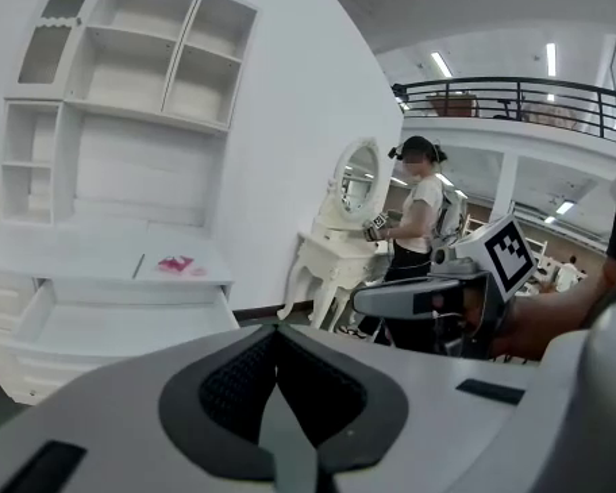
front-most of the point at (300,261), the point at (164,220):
The point at (164,220)
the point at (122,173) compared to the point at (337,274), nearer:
The point at (122,173)
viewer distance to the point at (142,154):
73.0 cm
